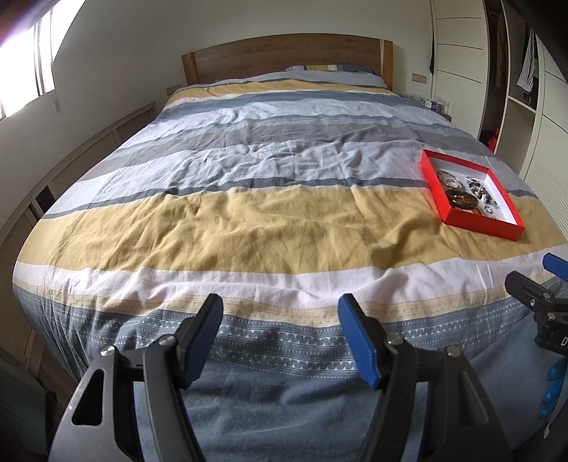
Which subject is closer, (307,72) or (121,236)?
(121,236)

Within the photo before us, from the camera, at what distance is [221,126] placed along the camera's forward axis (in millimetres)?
653

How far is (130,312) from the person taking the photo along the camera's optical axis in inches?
8.15

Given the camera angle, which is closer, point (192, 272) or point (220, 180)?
point (192, 272)

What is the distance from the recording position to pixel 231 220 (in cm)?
30.3

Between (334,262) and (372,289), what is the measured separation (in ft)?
0.179

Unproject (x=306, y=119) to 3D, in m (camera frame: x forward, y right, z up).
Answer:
(0.627, 0.081, 0.386)

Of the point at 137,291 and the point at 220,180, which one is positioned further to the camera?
the point at 220,180

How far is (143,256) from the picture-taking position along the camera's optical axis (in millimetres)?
275

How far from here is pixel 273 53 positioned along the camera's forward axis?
1.323 metres

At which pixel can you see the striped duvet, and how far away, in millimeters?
[249, 227], 280 millimeters

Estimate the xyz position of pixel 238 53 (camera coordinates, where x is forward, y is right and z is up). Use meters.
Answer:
(1.328, -0.367, 1.577)

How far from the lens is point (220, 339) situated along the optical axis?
17.1 centimetres

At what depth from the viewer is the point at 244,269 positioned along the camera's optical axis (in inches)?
9.58

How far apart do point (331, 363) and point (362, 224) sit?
191 mm

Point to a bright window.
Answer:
(25,70)

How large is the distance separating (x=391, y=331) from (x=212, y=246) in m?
0.228

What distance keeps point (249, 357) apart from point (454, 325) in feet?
0.707

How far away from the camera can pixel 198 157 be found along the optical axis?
1.541ft
